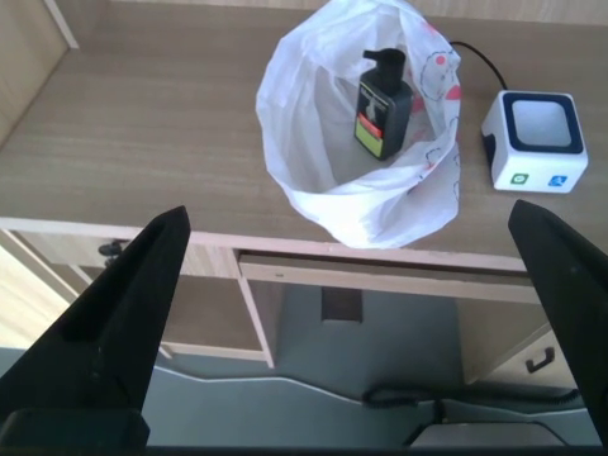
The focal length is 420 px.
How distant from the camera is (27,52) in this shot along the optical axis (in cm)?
58.5

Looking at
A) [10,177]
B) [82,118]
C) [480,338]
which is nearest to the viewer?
[10,177]

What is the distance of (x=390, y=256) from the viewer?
1.571 feet

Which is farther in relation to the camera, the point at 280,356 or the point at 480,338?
the point at 280,356

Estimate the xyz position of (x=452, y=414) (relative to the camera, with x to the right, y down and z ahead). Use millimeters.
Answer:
(377, 472, 1025)

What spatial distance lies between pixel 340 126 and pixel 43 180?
38.2cm

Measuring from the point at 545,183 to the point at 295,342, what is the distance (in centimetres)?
79.9

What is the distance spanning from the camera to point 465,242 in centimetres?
46.8

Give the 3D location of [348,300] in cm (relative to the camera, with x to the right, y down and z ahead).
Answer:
(13.2, 20.9, 117.3)

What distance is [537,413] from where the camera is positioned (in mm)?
1034

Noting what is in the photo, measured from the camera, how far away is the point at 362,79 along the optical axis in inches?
18.92

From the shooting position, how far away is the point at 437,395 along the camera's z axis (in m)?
1.042

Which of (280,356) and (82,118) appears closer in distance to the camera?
(82,118)

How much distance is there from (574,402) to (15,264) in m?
1.276

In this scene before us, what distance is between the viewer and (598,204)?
50.0cm

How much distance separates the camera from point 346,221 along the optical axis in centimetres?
42.2

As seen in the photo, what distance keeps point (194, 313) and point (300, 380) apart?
12.78 inches

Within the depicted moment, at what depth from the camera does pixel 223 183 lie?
20.19 inches

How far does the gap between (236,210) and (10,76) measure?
0.368 meters

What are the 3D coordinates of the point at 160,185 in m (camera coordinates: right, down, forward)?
(-0.174, -0.051, 0.512)

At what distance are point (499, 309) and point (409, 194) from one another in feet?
1.790

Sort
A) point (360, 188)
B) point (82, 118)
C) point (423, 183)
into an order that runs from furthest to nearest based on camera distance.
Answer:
1. point (82, 118)
2. point (423, 183)
3. point (360, 188)

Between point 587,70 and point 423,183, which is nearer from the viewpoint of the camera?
point 423,183
